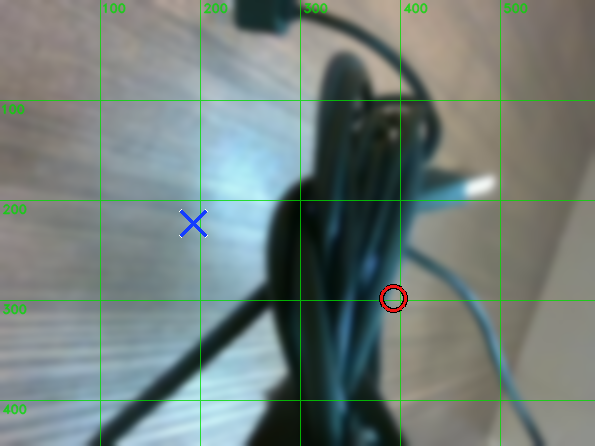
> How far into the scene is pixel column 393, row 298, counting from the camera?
38.8 centimeters
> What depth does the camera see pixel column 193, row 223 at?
22.0 centimeters
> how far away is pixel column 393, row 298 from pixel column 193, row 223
22.3 centimeters
